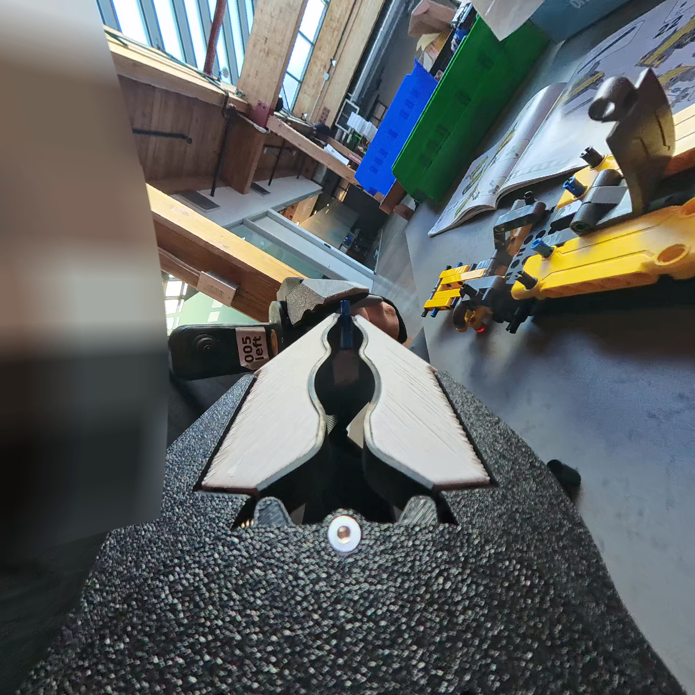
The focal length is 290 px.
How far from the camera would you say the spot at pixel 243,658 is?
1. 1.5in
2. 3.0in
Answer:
1.
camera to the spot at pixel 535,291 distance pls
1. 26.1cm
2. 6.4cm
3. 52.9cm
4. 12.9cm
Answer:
4.
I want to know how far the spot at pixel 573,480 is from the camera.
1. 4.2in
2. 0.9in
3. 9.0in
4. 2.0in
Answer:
1.
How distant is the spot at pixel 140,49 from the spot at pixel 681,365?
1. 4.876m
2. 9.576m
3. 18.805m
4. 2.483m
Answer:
1.
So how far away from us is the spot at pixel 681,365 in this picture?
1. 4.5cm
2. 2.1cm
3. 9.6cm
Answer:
3.
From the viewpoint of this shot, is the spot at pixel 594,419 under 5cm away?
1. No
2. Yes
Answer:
1.
